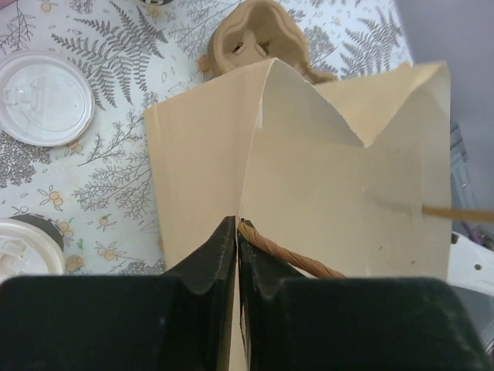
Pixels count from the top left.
**Going by the image alone, is the brown pulp cup carrier on the right or the left of the white lid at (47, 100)?
A: left
B: right**
B: right

**As seen in the frame, should the brown pulp cup carrier be carried up or down to reach the white lid?
A: up
B: down**
B: down

